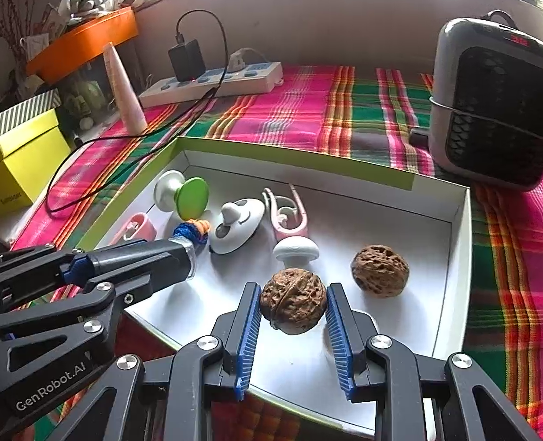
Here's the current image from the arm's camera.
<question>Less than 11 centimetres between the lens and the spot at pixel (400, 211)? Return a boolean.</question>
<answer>false</answer>
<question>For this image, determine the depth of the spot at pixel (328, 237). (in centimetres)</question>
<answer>17.5 centimetres</answer>
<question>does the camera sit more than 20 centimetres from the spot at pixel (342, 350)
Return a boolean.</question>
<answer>false</answer>
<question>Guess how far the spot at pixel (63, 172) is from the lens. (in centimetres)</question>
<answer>34.5 centimetres</answer>
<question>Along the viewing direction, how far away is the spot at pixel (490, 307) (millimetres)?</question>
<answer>118 millimetres</answer>
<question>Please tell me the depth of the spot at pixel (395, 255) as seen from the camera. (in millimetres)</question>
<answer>129 millimetres</answer>
